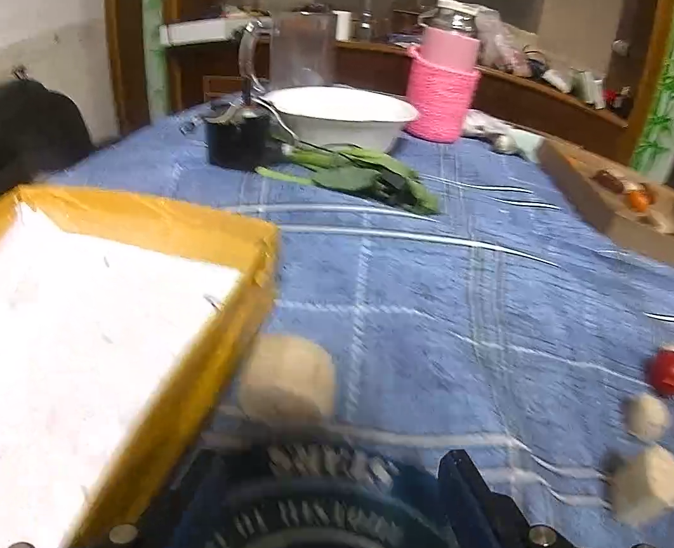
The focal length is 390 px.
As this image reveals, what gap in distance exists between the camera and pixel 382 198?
29.2 cm

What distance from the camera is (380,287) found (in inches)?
8.64

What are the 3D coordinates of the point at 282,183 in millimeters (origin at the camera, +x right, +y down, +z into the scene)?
(-40, -69, 287)

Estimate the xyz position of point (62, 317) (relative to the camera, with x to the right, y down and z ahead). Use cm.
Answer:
(-15.5, 1.7, 18.0)

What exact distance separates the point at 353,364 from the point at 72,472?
0.442ft

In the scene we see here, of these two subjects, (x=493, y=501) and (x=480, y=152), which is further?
(x=480, y=152)

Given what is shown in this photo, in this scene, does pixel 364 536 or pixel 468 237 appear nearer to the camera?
pixel 364 536

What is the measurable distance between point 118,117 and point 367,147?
1.219 m

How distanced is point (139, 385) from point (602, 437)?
22.8cm

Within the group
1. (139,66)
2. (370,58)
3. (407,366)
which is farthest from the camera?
(139,66)

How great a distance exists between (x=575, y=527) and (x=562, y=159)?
0.422 metres

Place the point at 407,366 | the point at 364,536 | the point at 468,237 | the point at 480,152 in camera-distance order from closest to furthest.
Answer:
the point at 364,536
the point at 407,366
the point at 468,237
the point at 480,152

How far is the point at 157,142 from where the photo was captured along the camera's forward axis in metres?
0.378

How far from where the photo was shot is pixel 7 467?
108 mm

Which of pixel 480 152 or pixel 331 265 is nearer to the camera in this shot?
pixel 331 265

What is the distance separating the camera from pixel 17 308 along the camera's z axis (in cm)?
18.2

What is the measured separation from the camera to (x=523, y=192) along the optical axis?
369 millimetres

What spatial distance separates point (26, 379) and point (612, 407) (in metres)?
0.312

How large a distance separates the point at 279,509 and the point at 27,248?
248 millimetres

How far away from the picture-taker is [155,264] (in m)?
0.219

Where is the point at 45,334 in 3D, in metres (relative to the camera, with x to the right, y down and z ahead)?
(-0.160, 0.025, 0.170)

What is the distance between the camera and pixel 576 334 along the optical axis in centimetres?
20.7

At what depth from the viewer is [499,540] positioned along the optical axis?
5.7cm
